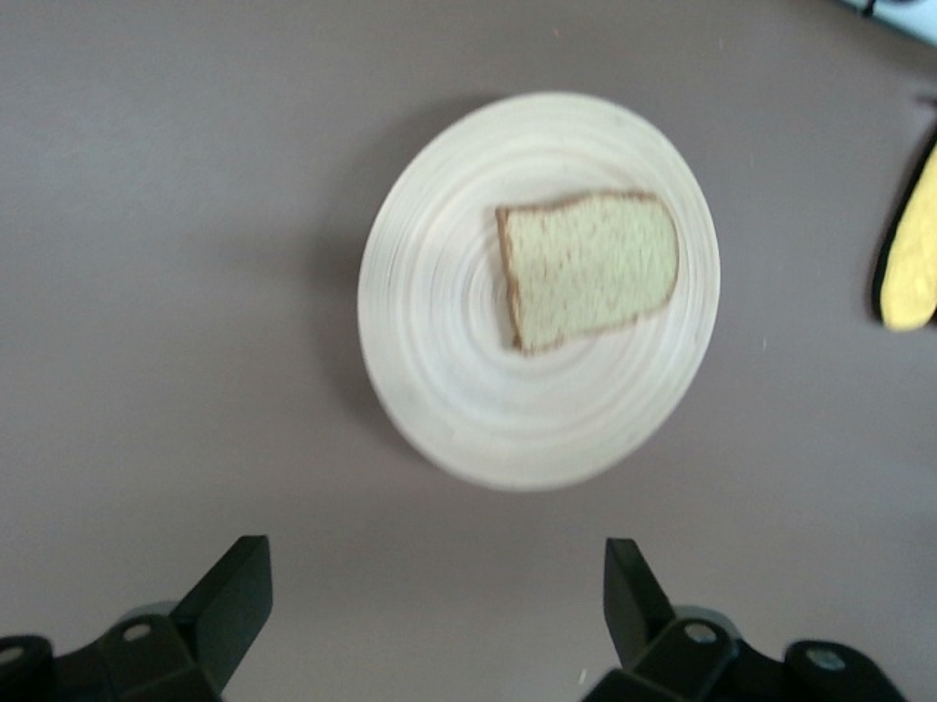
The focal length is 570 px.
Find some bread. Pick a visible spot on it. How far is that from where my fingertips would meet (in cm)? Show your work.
Where the fingertips would meet: pixel (437, 571), depth ≈ 16.4 cm
Bread: pixel (590, 262), depth ≈ 44.9 cm
Forward = object depth - fingertip depth = 44.9 - 16.4 = 28.5 cm
Right of the fingertips ≈ 10.3 cm
Down from the fingertips ≈ -13.7 cm
Distance = √(forward² + right² + down²) = √(28.5² + 10.3² + (-13.7)²) = 33.3 cm
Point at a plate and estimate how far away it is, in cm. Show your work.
Location: (508, 420)
Edges: (539, 94), (539, 489)
Apparent size = 489 - 94 = 395 px
Actual size ≈ 30.9 cm
Depth = focal length · actual size / apparent size = 570 · 30.9 / 395 = 44.6 cm
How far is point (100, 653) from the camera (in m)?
0.10
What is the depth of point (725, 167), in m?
0.51
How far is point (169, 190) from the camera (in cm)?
37.1
